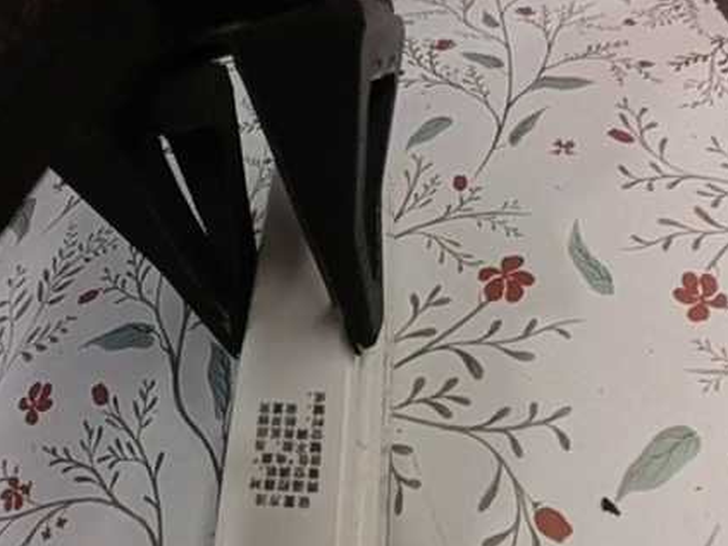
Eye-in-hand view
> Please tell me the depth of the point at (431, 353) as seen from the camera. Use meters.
0.170
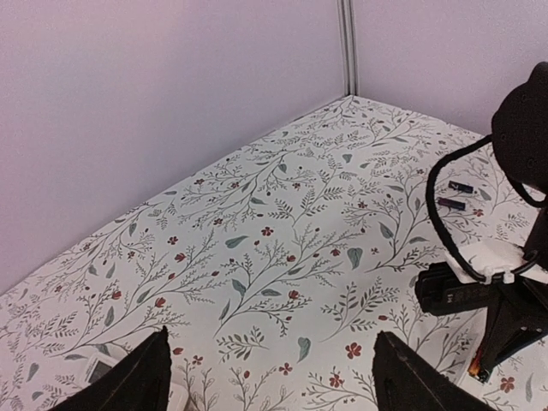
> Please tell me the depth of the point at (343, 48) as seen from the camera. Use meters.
0.712
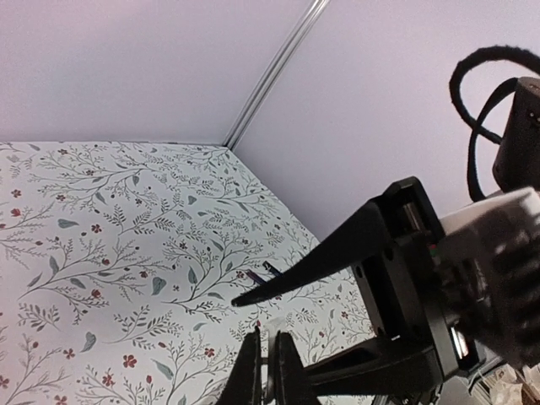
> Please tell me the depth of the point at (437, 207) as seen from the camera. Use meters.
0.608
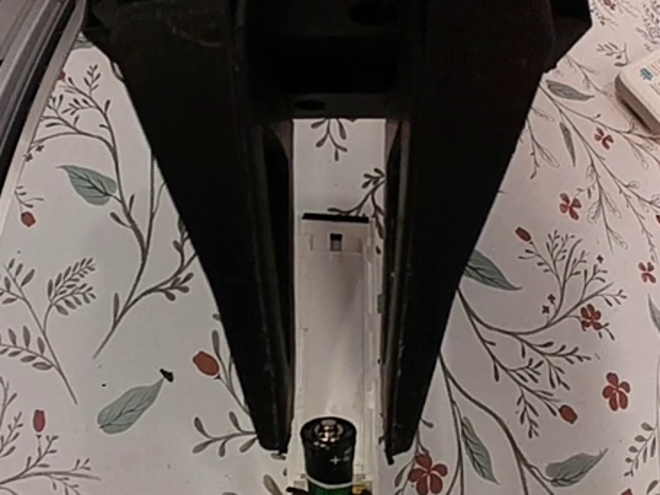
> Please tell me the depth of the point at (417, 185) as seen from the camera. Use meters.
0.069
